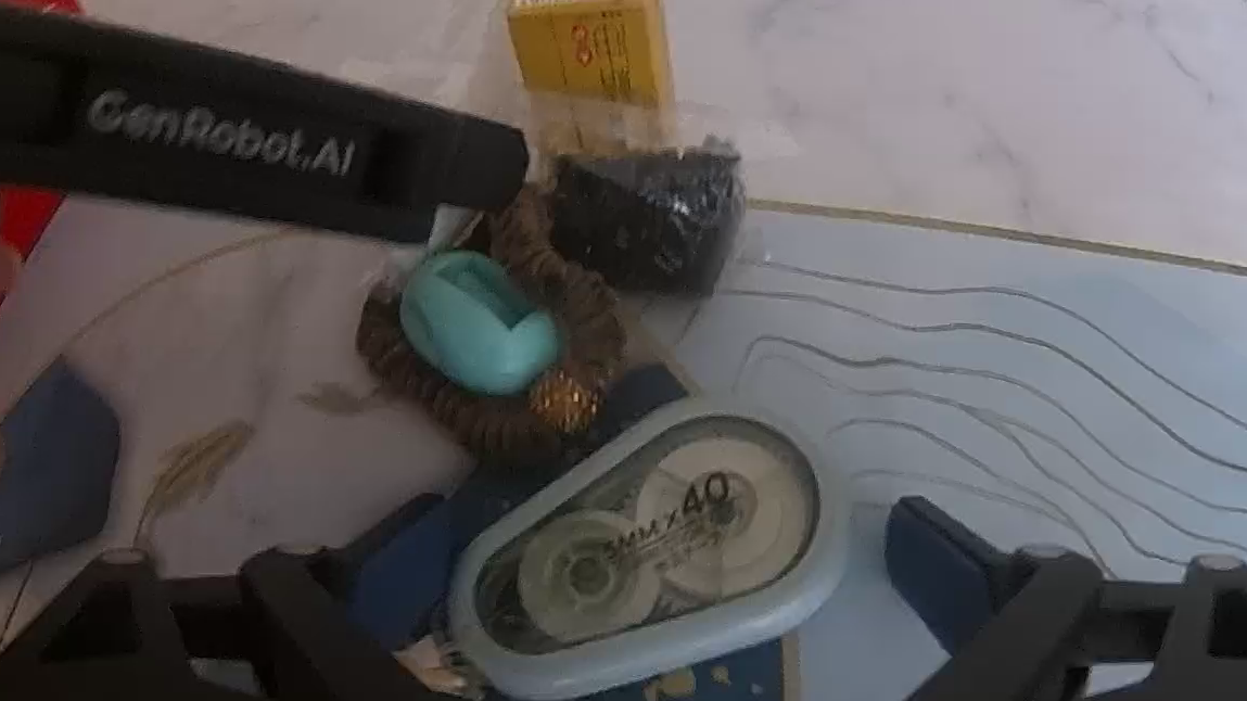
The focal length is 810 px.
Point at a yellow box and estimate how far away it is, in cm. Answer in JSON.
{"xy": [587, 4], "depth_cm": 15.7}
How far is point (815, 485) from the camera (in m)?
0.154
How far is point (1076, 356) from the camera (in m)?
0.183
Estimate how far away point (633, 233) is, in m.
0.175
